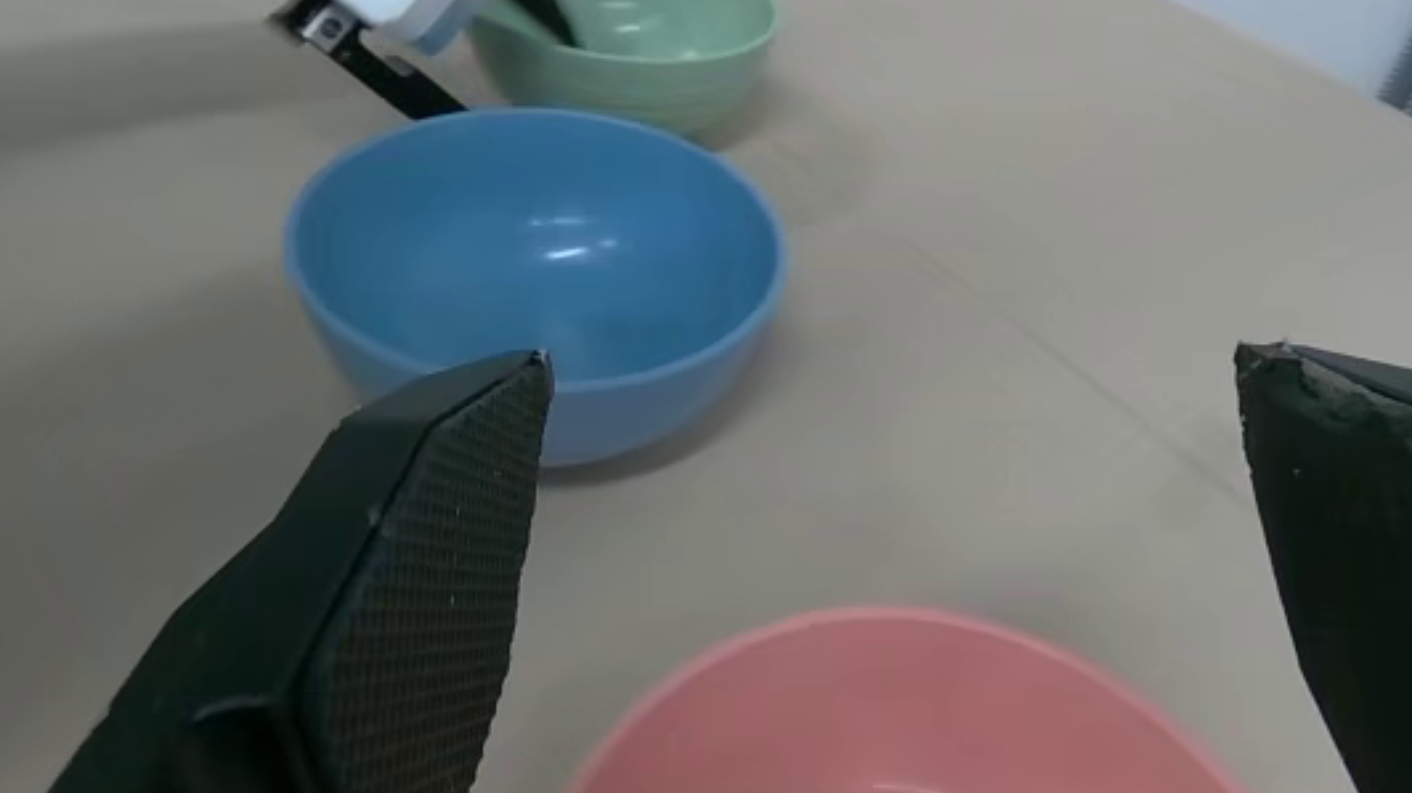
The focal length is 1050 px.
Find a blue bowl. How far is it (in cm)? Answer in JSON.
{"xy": [532, 269], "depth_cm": 33.3}
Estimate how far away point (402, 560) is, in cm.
6.6
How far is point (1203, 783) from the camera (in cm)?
19.2
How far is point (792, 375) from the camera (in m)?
0.339
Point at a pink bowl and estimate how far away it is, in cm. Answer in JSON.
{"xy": [890, 770], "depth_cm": 22.0}
